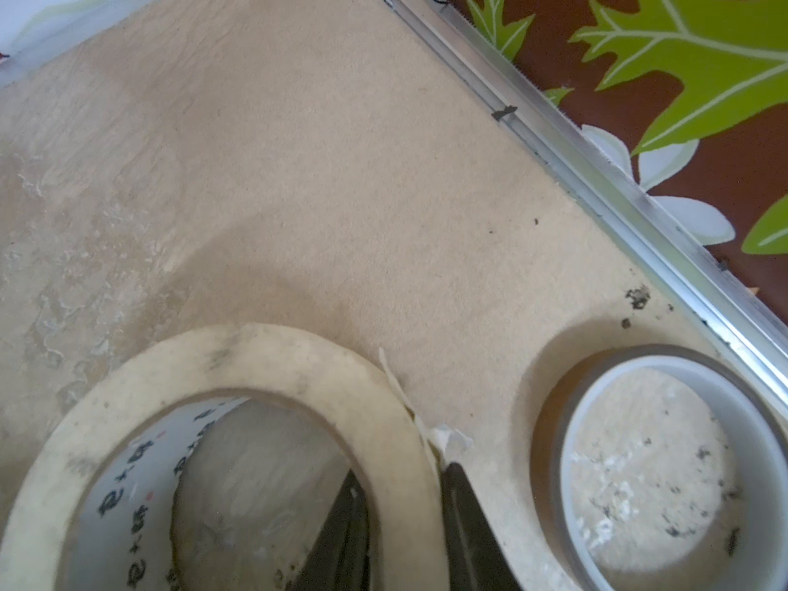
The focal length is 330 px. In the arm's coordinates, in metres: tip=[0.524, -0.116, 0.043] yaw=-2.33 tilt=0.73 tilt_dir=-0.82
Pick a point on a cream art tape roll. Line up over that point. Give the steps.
Cream art tape roll: pixel (85, 538)
Going straight down, the gripper lands at: (405, 484)
Gap right in the picture ≈ -0.080 m
Gap up in the picture ≈ -0.010 m
Picture right, in the arm's axes = (cos(yaw), sin(yaw)) = (cos(-2.33), sin(-2.33)) = (-0.688, -0.725)
Picture up, in the arm's axes = (-sin(yaw), cos(yaw)) = (0.725, -0.688)
Move = gap right × picture right + gap up × picture up = -0.080 × (-0.688, -0.725) + (-0.010) × (0.725, -0.688) = (0.048, 0.065) m
Target = tip + move = (0.524, -0.116) + (0.048, 0.065) = (0.572, -0.051) m
Distance to move = √(0.048² + 0.065²) = 0.081 m
Already lined up (within 0.02 m)? 0.081 ≥ 0.02, so no
